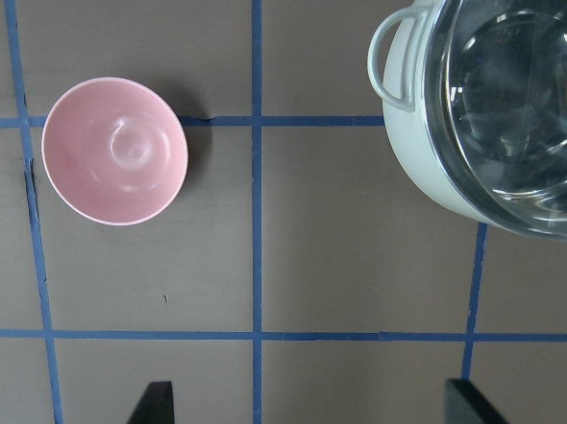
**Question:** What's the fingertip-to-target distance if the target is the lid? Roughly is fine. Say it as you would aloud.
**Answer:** Thirty-six centimetres

